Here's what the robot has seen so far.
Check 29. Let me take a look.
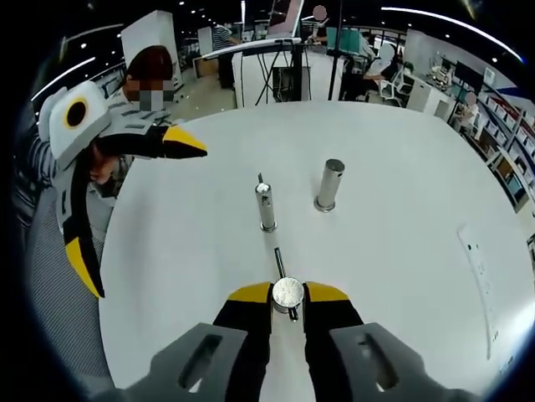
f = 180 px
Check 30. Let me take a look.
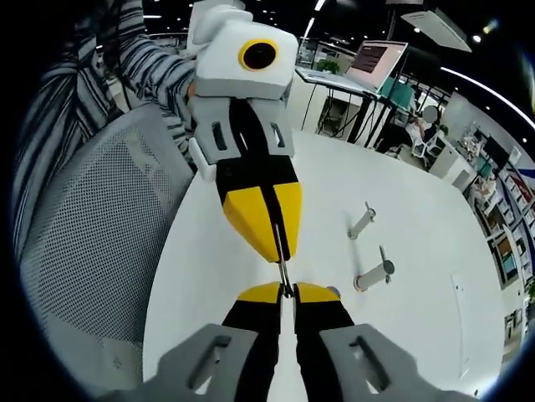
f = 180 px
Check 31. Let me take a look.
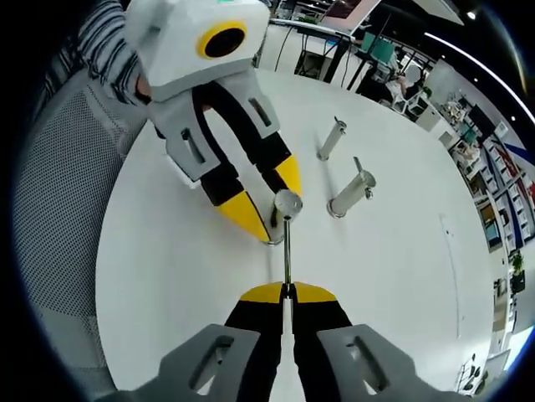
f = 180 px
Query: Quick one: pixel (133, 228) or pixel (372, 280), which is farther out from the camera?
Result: Pixel (372, 280)
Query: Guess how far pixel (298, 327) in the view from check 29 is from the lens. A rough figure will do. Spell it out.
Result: Thirteen centimetres
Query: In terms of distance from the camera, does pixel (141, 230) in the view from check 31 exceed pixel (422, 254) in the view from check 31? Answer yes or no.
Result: No
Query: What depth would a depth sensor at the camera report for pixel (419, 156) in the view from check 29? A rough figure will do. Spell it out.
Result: Twenty-nine centimetres
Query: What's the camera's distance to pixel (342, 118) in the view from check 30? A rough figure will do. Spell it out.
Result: Two hundred seventeen centimetres
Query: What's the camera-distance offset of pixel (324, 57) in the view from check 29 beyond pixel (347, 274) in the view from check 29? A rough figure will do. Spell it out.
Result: One hundred eleven centimetres
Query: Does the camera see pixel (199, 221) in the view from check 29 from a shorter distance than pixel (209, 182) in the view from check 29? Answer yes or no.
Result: Yes
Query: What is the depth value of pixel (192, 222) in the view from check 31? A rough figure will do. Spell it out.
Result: Sixteen centimetres
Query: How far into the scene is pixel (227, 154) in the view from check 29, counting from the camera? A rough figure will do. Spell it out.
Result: Twenty-eight centimetres
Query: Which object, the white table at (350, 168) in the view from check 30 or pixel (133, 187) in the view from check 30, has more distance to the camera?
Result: The white table at (350, 168) in the view from check 30
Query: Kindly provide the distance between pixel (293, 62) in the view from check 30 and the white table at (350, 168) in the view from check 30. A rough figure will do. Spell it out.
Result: Thirty-four centimetres
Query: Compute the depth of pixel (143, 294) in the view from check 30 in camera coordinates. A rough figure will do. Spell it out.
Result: Seventeen centimetres
